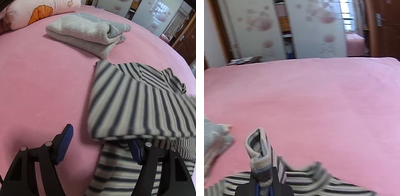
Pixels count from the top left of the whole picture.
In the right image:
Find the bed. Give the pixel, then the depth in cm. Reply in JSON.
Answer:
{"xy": [314, 107], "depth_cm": 64.6}

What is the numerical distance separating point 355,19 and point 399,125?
8.186 feet

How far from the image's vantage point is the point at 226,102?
81.0 centimetres

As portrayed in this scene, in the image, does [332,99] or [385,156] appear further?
[332,99]

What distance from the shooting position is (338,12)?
175.5 cm

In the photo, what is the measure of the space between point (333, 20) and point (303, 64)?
987mm

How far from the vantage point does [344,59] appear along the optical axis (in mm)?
1316

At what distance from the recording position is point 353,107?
624 millimetres

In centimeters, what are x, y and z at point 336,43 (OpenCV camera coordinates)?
(46.6, -70.8, 194.9)

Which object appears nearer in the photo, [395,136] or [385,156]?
[385,156]

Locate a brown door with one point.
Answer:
[389, 3]

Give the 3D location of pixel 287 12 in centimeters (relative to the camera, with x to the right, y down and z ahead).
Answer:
(-11.5, -111.8, 185.7)

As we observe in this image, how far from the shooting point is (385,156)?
38.3 centimetres

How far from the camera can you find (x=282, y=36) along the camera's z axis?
202.2 cm

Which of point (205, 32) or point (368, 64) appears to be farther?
point (205, 32)

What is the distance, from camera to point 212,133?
40.9cm

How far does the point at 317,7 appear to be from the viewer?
1.77 m

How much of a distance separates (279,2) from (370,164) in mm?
2112

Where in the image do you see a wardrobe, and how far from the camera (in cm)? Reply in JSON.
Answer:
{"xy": [288, 3], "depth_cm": 179.3}

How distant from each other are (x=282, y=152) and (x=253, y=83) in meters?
0.71
